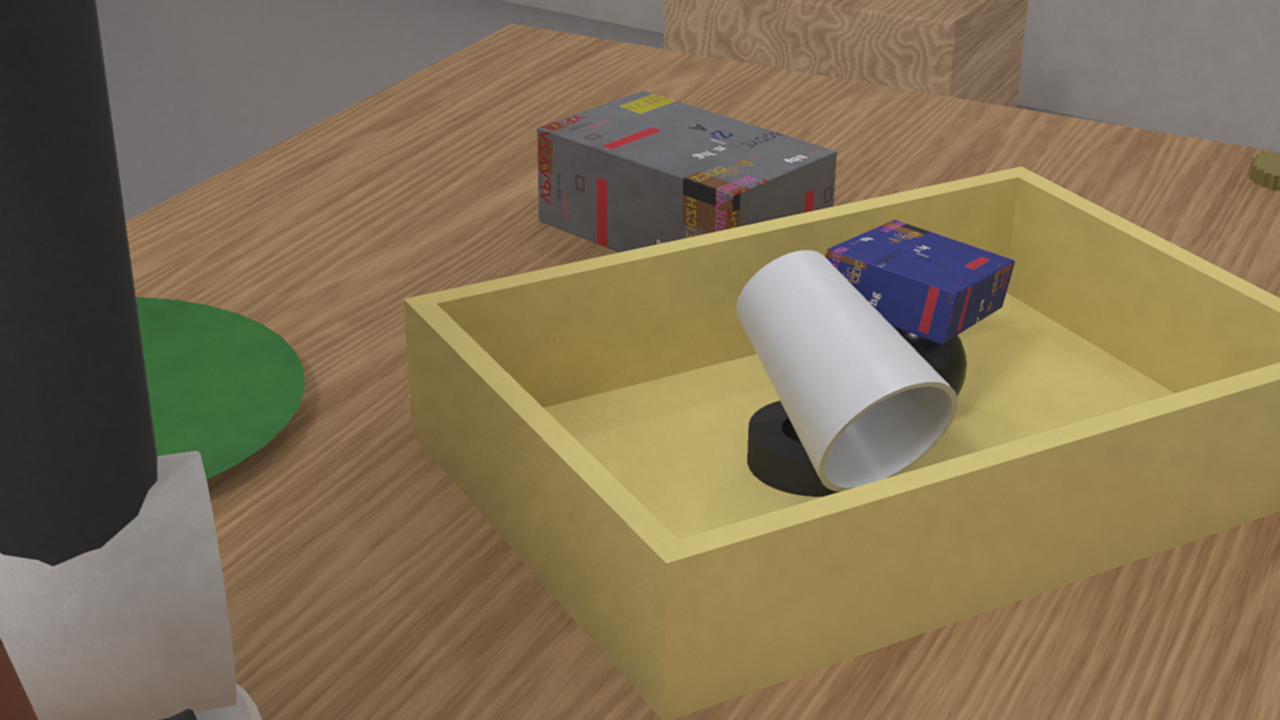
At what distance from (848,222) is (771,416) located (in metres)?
0.146

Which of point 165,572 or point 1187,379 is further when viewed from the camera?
point 1187,379

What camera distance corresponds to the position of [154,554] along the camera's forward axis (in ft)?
1.962

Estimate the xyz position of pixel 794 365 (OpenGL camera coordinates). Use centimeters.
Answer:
(7.0, -0.2, -83.7)

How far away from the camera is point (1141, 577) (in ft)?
2.693

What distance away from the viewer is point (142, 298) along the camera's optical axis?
3.380 feet

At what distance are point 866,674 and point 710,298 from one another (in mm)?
275

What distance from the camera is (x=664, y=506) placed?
0.865m

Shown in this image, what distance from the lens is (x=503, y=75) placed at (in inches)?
56.10

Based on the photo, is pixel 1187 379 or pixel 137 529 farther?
pixel 1187 379

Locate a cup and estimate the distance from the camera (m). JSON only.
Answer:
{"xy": [842, 372], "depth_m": 0.818}

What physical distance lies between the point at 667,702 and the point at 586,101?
28.68 inches

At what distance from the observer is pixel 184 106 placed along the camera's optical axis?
11.094 ft

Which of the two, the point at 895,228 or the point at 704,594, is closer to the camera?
the point at 704,594

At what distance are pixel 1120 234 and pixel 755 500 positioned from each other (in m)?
0.264

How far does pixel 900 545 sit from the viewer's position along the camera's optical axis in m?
0.752

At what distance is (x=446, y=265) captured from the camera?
43.73 inches

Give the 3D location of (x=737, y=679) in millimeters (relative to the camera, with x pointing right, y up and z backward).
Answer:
(39, -128, -738)
